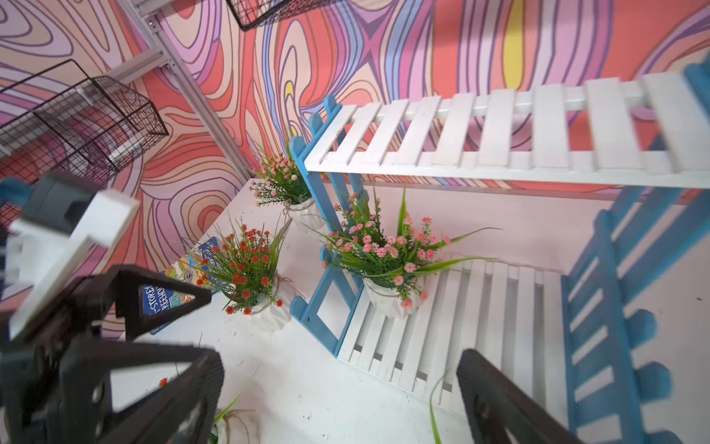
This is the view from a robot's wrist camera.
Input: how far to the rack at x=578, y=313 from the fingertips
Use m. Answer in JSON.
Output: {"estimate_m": 0.358}
